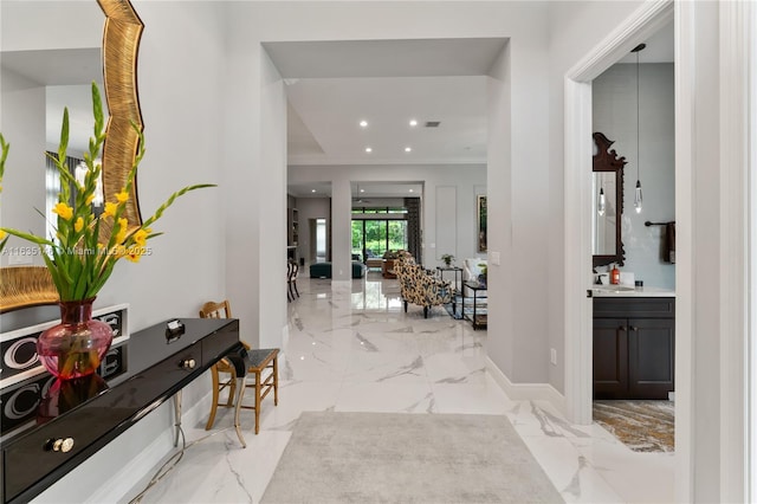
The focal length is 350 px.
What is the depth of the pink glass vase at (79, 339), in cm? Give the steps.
Opposite edges: (75, 301), (75, 379)
True size ≈ 27.0 cm
Size in the image = 379 - 301 = 78 px
Depth = focal length × true size / size in the image = 350 × 27.0 / 78 = 121.2 cm
